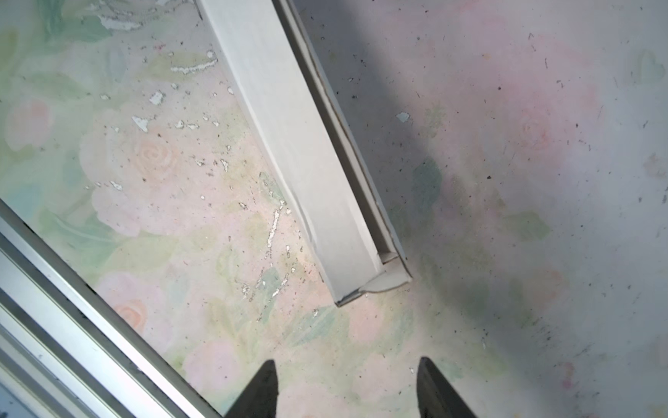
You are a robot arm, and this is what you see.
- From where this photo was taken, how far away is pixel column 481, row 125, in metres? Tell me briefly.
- Maybe 0.263 m.
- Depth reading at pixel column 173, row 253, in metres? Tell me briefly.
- Roughly 0.234 m from the viewpoint.
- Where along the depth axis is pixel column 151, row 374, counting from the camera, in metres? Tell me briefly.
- The camera is 0.227 m from pixel column 151, row 374.
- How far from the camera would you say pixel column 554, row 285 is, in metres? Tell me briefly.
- Somewhere near 0.262 m.
